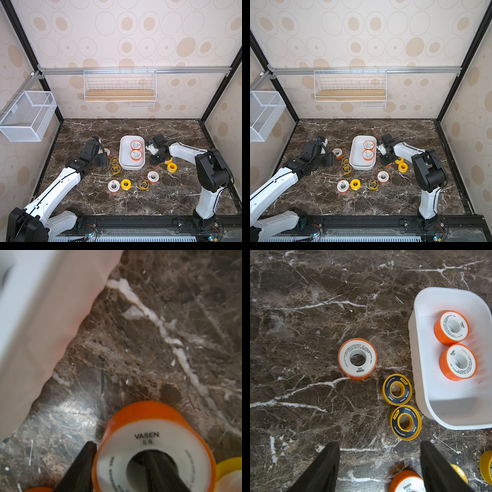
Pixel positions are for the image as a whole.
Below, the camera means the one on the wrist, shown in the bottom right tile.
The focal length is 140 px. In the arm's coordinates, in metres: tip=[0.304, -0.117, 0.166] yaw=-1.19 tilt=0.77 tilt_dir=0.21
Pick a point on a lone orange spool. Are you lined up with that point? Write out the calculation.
Lone orange spool: pixel (358, 358)
Spot straight below the gripper: (365, 426)
Error right in the picture ≈ -0.018 m
Error up in the picture ≈ 0.120 m
Picture right, in the arm's axes = (cos(yaw), sin(yaw)) = (cos(-1.19), sin(-1.19)) = (0.372, -0.928)
Picture up, in the arm's axes = (-sin(yaw), cos(yaw)) = (0.928, 0.372)
Move = error right × picture right + error up × picture up = -0.018 × (0.372, -0.928) + 0.120 × (0.928, 0.372) = (0.105, 0.061) m
New position = tip + move = (0.304, -0.117) + (0.105, 0.061) = (0.409, -0.056) m
Length of the move = √(0.105² + 0.061²) = 0.121 m
Lined up (within 0.02 m)? 0.121 ≥ 0.02, so no
